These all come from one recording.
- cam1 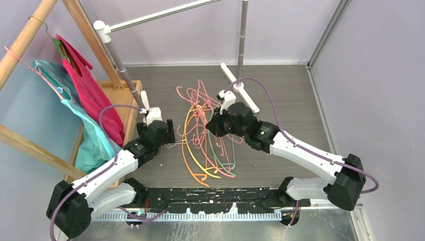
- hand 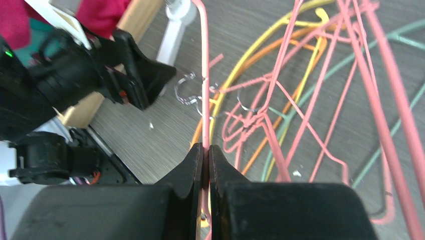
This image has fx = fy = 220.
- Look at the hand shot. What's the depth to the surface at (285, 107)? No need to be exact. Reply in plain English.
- About 13 inches.
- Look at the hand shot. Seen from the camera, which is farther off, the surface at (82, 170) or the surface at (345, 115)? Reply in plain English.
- I'd go with the surface at (82, 170).
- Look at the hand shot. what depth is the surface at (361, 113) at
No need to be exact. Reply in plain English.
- I'd say 11 inches.
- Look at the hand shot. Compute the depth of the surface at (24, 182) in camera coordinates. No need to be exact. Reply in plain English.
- Roughly 13 inches.
